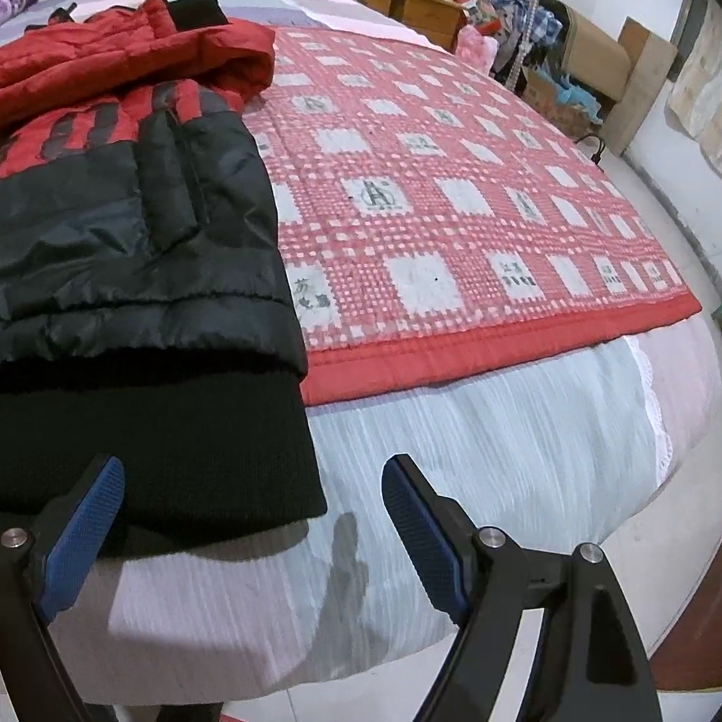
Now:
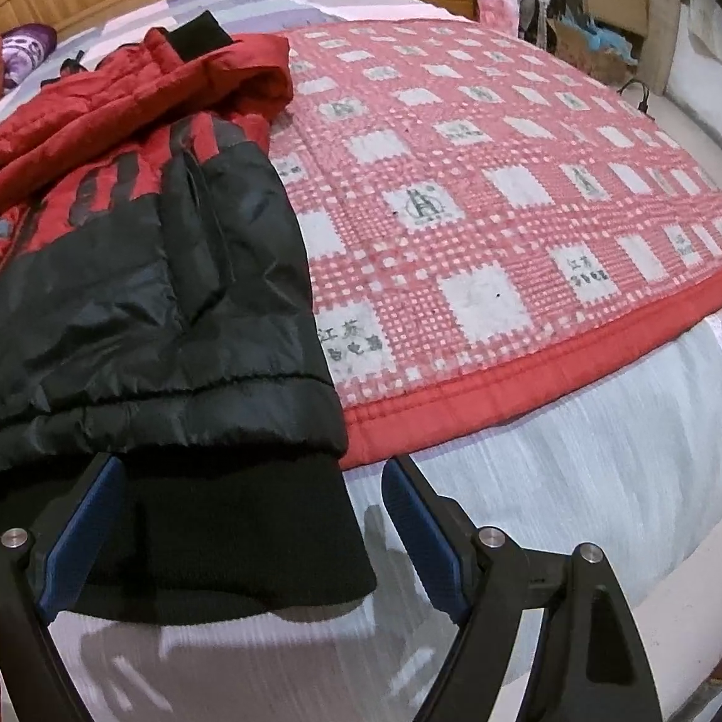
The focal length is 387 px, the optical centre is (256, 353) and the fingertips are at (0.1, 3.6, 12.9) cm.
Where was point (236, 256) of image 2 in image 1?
[212, 202]
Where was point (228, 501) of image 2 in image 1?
[193, 411]
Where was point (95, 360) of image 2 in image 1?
[63, 275]
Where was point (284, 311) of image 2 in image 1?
[261, 246]
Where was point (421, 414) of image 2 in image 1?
[362, 366]
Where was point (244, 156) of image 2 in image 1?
[226, 122]
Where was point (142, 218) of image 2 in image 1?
[119, 160]
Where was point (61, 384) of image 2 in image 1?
[27, 292]
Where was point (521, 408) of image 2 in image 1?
[452, 374]
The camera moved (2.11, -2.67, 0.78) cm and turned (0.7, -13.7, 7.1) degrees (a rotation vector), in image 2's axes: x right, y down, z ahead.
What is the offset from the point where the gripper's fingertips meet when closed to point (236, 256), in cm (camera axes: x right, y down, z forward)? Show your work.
Same point in image 1: (212, 202)
Lens distortion: small
With the camera's turn undone = (212, 202) rotated by (-0.7, 13.7, -7.1) degrees = (287, 209)
Parallax in x = 287 − 236 = 51 px
Pixels from centre = 287 − 256 = 31 px
Depth = (focal length × move right − pixels from centre × move ahead) ÷ parallax = (387 × 2.11 − 31 × 0.78) ÷ 51 = (816.57 − 24.18) ÷ 51 = 792.39 ÷ 51 = 15.5 cm
Right of the camera = (x − centre x) × depth ÷ focal length = (236 − 256) × 15.5 ÷ 387 = -0.8 cm
Down from the camera = (y − centre y) × depth ÷ focal length = (256 − 353) × 15.5 ÷ 387 = -3.9 cm
Offset = (right, down, depth) − fingertips = (-0.8, -3.9, 15.5) − (0.1, 3.6, 12.9) = (-0.9, -7.5, 2.6) cm
Between the fingers? no
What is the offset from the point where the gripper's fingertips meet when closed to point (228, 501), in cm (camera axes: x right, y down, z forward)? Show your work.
Same point in image 1: (193, 411)
Lens distortion: too large to triangulate
Estimated depth ≈ 12.0 cm
Right of the camera ≈ -0.9 cm
Down from the camera ≈ 4.9 cm
Offset = (right, down, depth) − fingertips = (-0.9, 4.9, 12.0) − (0.1, 3.6, 12.9) = (-1.0, 1.3, -0.9) cm
Between the fingers? yes
